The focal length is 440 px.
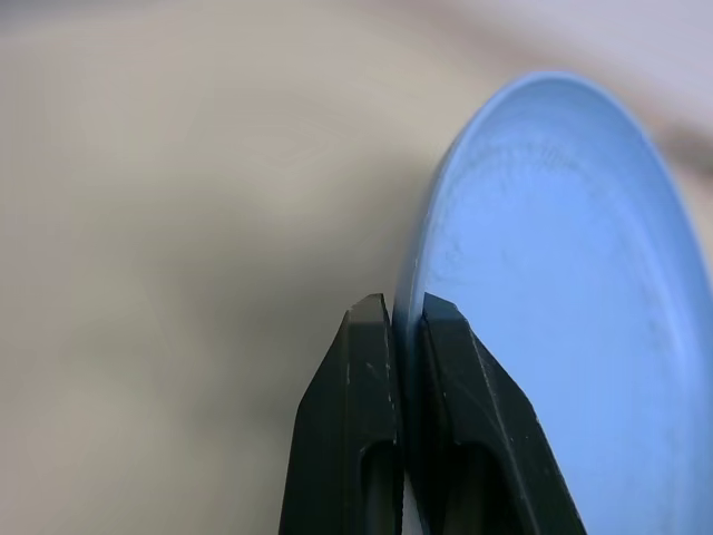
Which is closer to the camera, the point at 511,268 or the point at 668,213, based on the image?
the point at 511,268

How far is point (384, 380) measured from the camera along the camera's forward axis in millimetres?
67

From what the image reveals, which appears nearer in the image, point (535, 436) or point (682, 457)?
point (535, 436)

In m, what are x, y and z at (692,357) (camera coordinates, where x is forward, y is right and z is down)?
(0.191, 0.148, 0.039)

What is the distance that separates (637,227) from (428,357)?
168 millimetres

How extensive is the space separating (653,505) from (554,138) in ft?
0.47

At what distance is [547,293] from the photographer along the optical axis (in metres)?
0.15

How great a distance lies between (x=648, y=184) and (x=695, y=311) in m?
0.06

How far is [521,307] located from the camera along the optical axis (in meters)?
0.14

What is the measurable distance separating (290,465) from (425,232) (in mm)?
54

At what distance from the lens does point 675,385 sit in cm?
18.6

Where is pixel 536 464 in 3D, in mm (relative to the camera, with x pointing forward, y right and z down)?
(60, 25, 27)

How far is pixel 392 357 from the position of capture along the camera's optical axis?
0.07 metres

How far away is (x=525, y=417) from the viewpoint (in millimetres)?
65

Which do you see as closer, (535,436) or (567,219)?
(535,436)

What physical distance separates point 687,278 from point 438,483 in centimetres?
19.0

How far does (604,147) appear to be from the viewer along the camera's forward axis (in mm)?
173

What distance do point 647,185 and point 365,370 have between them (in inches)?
7.07

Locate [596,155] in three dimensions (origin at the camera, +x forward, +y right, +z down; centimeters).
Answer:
(17.3, 9.5, -4.6)

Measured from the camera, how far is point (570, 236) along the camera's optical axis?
16.8 cm

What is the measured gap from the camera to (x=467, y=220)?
13.1cm

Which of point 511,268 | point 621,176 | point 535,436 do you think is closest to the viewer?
point 535,436

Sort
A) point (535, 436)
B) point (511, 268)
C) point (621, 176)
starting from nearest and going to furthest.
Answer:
point (535, 436)
point (511, 268)
point (621, 176)
